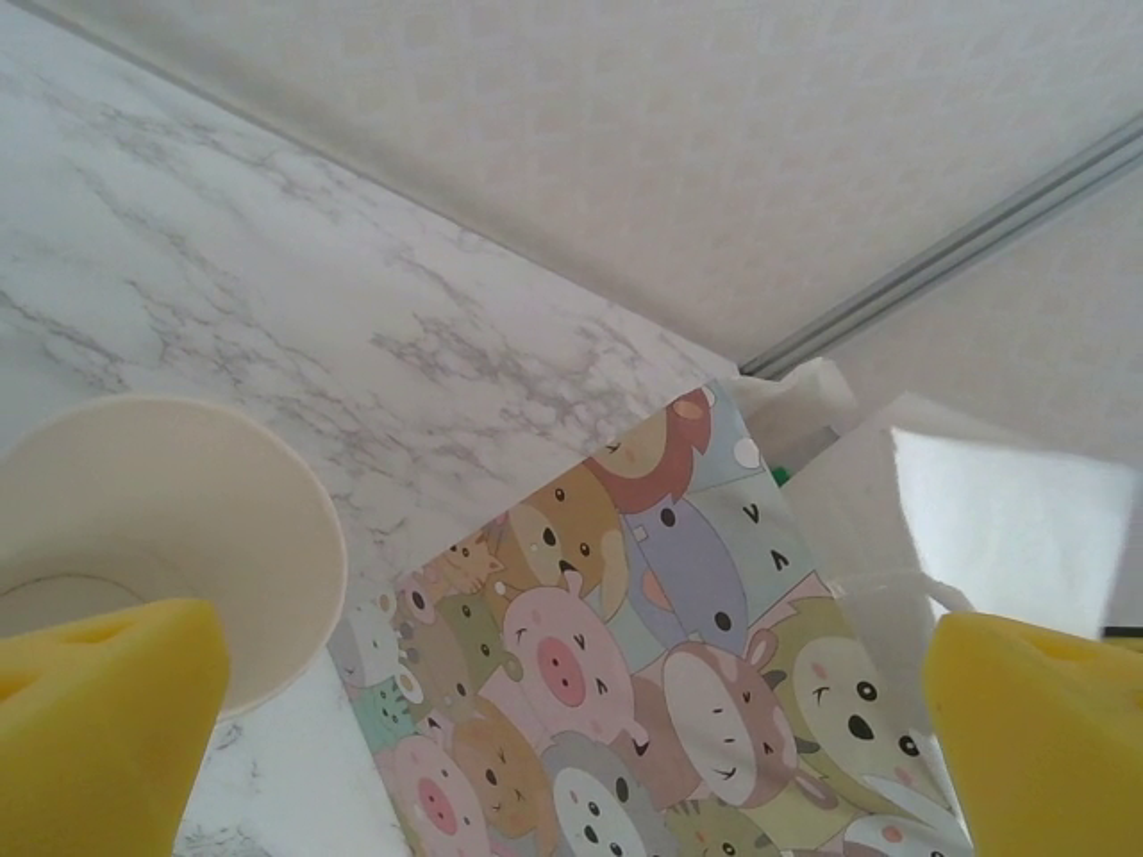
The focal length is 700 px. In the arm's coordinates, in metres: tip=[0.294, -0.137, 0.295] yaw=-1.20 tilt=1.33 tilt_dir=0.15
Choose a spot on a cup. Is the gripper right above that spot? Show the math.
Cup: at (140, 499)
Going straight down, the gripper lands: below the image
Offset right in the image ≈ -0.044 m
Offset up in the image ≈ 0.077 m
Image right, in the arm's axes = (cos(yaw), sin(yaw)) = (cos(-1.20), sin(-1.20)) = (0.362, -0.932)
Image up, in the arm's axes = (-sin(yaw), cos(yaw)) = (0.932, 0.362)
Move = offset right × image right + offset up × image up = -0.044 × (0.362, -0.932) + 0.077 × (0.932, 0.362) = (0.056, 0.069) m
Goal = tip + move = (0.294, -0.137) + (0.056, 0.069) = (0.350, -0.068) m
Distance to move = √(0.056² + 0.069²) = 0.089 m
Lined up (within 0.02 m)? 0.089 ≥ 0.02, so no
